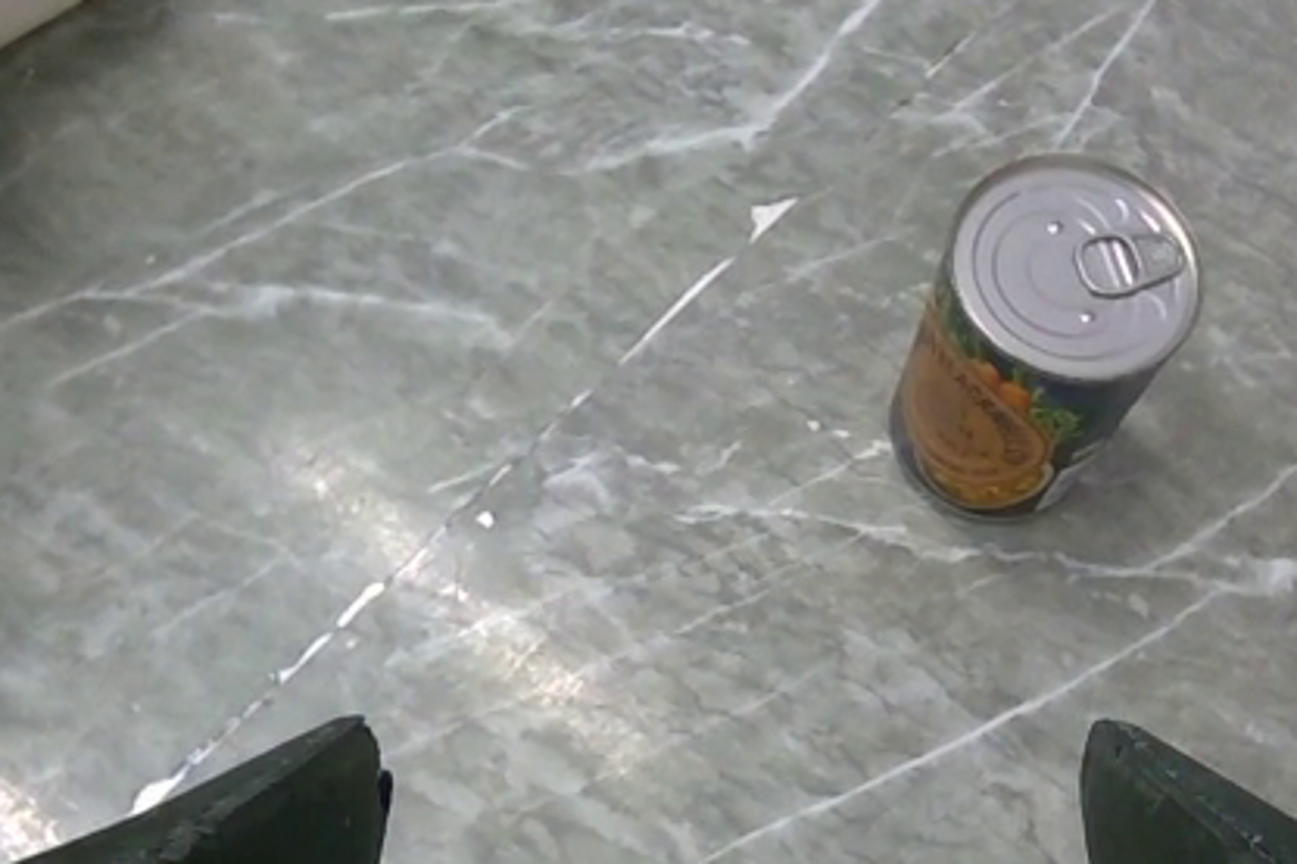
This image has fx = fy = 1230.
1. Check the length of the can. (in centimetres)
12.0 centimetres
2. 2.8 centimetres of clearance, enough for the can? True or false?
false
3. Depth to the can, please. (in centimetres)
34.3 centimetres
